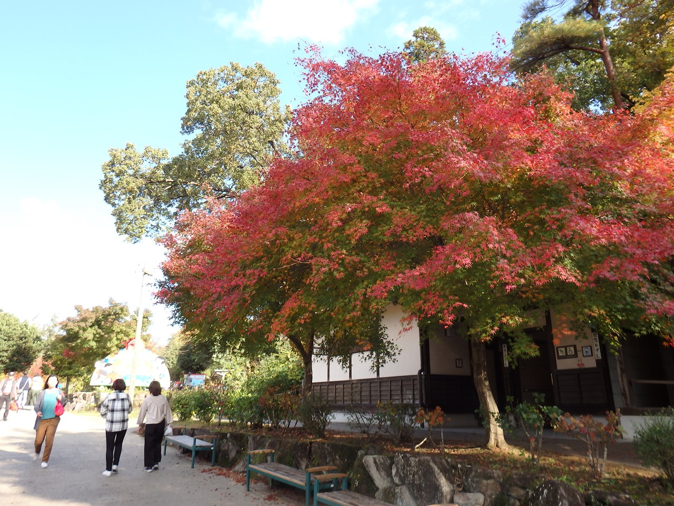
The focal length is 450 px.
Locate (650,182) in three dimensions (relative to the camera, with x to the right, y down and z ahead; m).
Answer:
(4.15, -0.93, 6.02)

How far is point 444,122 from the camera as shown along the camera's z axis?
6633mm

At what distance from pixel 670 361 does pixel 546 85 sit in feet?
20.8

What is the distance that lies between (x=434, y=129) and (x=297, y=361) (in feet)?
46.2

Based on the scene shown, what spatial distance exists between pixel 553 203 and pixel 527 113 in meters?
1.46

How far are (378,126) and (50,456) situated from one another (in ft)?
34.2

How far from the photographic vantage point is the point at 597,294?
626cm

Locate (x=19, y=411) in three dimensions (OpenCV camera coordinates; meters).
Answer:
(-17.04, 8.50, 24.42)

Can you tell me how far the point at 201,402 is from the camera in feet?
46.1

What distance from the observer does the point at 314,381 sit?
19094 mm

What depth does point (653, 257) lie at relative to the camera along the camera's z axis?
5.42 meters

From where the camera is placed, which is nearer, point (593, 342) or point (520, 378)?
point (593, 342)

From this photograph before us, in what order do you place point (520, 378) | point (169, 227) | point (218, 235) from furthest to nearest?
1. point (169, 227)
2. point (520, 378)
3. point (218, 235)

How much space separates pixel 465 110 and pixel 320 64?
111 inches

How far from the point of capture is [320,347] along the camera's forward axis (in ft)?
39.3

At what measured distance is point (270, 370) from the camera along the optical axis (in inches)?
742

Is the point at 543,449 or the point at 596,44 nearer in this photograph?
the point at 543,449

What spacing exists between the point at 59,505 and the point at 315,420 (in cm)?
472

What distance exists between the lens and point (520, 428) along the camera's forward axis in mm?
10391

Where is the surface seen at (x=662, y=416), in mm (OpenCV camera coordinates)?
(4148, 2086, 5801)

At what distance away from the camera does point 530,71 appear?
47.3 feet

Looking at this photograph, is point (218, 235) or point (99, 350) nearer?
point (218, 235)

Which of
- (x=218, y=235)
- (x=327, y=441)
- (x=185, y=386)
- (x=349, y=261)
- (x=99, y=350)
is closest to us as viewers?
(x=349, y=261)
